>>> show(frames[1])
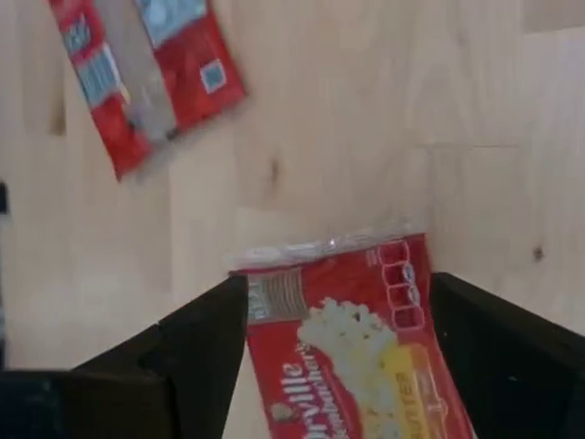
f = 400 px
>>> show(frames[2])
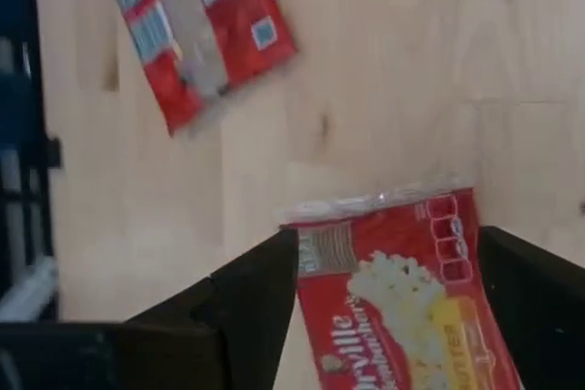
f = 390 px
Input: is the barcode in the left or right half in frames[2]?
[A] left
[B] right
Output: [A]
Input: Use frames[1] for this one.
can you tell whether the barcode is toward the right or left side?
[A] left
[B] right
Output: [A]
